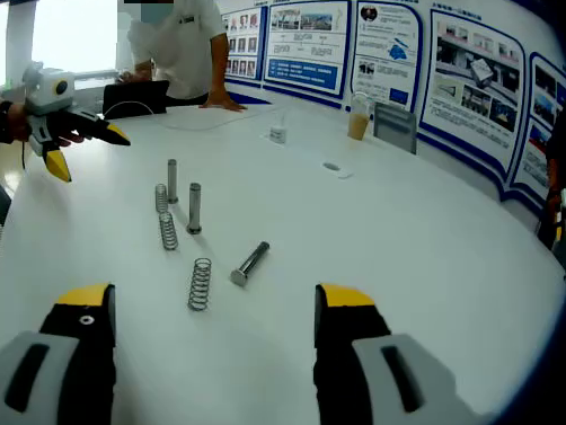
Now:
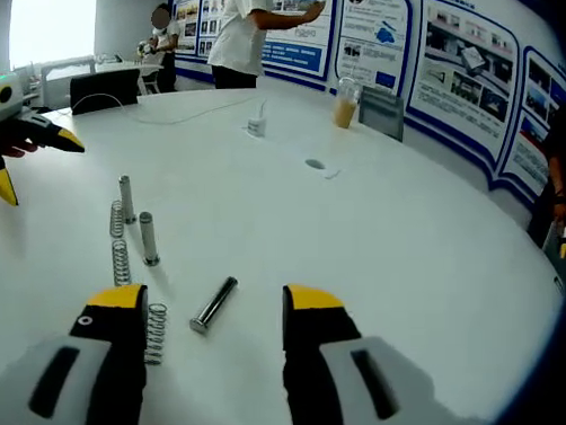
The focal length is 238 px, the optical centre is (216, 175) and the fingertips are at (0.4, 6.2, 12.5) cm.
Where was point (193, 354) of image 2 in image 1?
[233, 301]
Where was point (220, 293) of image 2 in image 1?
[255, 253]
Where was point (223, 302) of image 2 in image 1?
[257, 262]
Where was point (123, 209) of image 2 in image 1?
[166, 191]
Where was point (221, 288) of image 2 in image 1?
[256, 249]
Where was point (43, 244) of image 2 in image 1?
[89, 217]
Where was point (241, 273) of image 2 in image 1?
[271, 242]
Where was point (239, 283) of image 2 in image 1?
[270, 248]
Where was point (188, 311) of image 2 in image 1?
[228, 268]
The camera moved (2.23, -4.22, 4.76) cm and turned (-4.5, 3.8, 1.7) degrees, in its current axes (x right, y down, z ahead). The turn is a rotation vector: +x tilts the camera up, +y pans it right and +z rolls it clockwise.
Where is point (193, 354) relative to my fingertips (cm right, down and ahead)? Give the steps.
In image 1: (233, 301)
Lens distortion: too large to triangulate
Depth by eye ≈ 14.2 cm
Right of the camera ≈ -1.7 cm
Down from the camera ≈ 13.5 cm
From the fingertips = (right, down, depth) - fingertips = (-1.7, 13.5, 14.2) - (0.4, 6.2, 12.5) = (-2.1, 7.3, 1.7) cm
Between the fingers? no
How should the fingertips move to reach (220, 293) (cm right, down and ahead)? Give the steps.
In image 1: (255, 253)
Lens distortion: too large to triangulate
Depth by eye ≈ 18.4 cm
Right of the camera ≈ 0.4 cm
Down from the camera ≈ 10.0 cm
From the fingertips = (right, down, depth) - fingertips = (0.4, 10.0, 18.4) - (0.4, 6.2, 12.5) = (0.0, 3.8, 5.9) cm
Between the fingers? no
